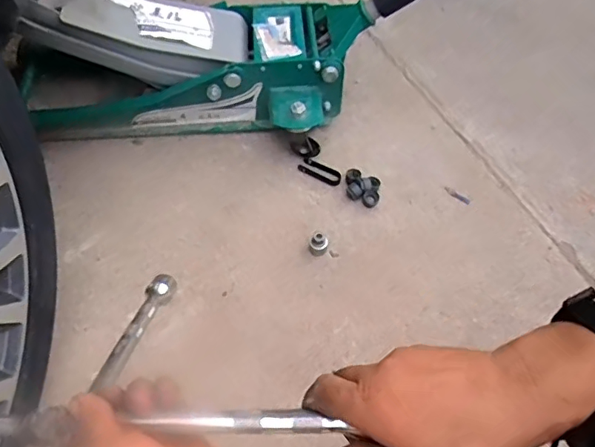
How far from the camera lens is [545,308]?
78.8 centimetres

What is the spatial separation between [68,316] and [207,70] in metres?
0.438

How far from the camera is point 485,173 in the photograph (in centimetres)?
93.8

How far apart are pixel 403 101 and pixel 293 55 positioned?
10.78 inches

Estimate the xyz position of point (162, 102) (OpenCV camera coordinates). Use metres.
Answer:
(-0.236, -0.211, 0.929)

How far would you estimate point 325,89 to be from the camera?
0.912 m

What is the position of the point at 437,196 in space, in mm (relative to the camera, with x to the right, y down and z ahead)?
(238, -45, 904)

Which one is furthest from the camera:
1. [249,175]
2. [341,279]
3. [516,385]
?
[249,175]

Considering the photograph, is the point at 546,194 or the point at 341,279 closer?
the point at 341,279

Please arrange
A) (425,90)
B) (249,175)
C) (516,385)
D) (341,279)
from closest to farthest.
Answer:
(516,385) → (341,279) → (249,175) → (425,90)

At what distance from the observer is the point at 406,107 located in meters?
1.026

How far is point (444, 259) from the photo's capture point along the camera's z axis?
2.721 ft

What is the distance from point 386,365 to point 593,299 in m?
0.132

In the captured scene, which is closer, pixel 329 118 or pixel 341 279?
pixel 341 279

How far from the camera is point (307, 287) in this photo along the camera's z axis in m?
0.797

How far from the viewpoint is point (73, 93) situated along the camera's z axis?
3.348ft

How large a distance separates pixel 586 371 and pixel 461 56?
3.049 ft

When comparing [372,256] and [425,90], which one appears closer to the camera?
[372,256]

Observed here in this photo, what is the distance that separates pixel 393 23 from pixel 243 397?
32.14 inches

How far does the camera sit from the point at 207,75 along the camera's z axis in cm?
87.6

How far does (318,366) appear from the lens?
72.6cm

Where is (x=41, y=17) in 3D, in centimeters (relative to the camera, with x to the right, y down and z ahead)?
(-37.6, -30.3, 77.9)

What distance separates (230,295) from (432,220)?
1.147 ft
